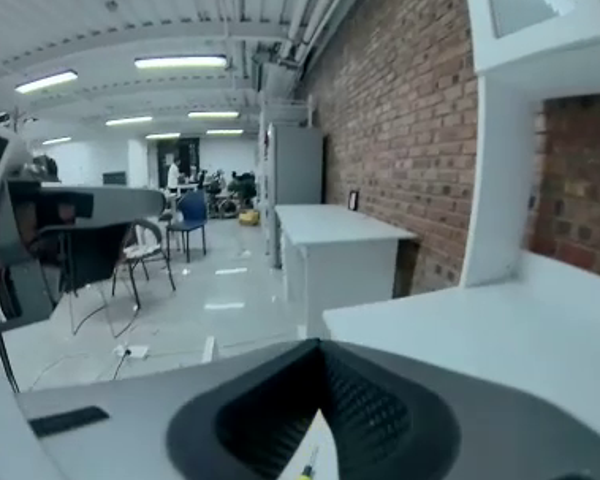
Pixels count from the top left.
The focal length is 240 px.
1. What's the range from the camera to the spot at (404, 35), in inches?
Depth: 39.0 inches.
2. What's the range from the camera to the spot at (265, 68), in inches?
Depth: 119.1 inches.
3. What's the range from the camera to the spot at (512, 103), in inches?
Depth: 16.0 inches.
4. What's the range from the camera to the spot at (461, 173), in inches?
Depth: 32.1 inches.
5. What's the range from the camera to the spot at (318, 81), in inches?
Depth: 100.3 inches.
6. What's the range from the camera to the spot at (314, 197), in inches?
Depth: 99.0 inches.
